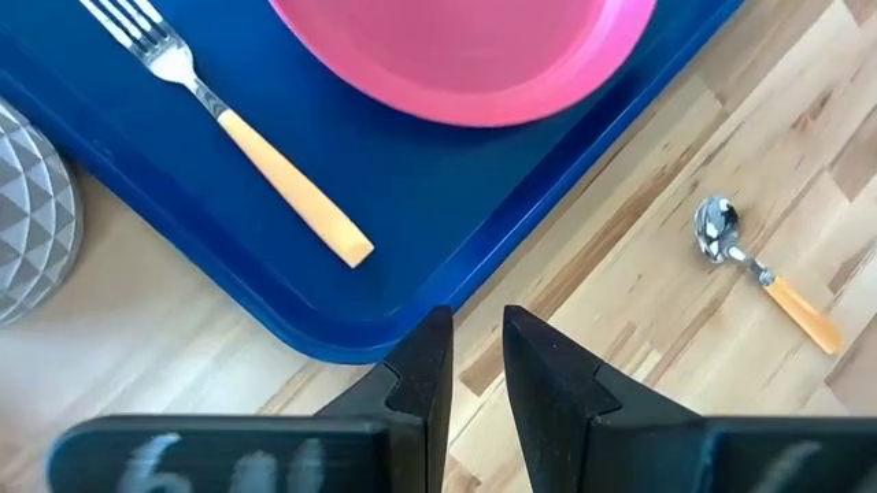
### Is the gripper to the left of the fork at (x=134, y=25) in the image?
no

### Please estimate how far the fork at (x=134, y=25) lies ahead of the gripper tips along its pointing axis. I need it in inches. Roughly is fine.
Looks like 7 in.

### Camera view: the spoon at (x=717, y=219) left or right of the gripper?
From what I can see, right.

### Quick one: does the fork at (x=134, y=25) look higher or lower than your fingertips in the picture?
The fork at (x=134, y=25) is higher in the picture.

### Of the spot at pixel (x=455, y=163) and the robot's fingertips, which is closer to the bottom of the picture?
The robot's fingertips are nearer the bottom of the picture than the spot at pixel (x=455, y=163).

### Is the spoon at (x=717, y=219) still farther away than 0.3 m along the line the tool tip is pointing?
no

